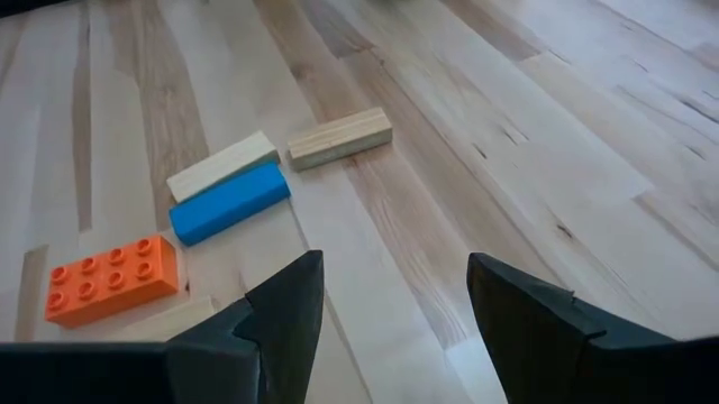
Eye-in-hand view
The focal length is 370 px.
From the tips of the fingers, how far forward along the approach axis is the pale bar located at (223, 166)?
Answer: 0.150 meters.
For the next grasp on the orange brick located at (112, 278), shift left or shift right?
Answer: Left.
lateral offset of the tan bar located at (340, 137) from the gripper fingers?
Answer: Left 0.028 meters.
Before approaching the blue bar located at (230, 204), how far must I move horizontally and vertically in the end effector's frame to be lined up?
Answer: Left 0.097 meters, then down 0.027 meters.
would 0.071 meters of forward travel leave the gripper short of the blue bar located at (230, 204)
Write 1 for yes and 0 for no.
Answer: 1
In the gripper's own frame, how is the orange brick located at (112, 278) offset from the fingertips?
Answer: Left 0.153 meters, then down 0.055 meters, then forward 0.080 meters.
